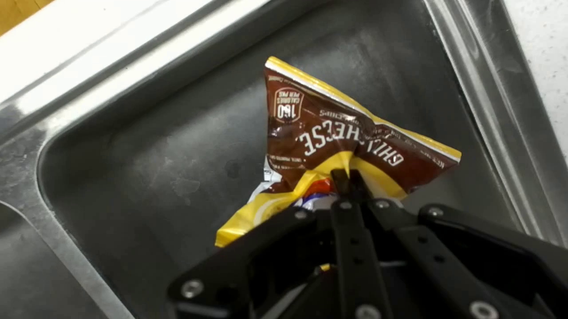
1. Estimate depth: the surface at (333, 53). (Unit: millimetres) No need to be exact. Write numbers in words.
three hundred seventy-one millimetres
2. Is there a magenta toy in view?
no
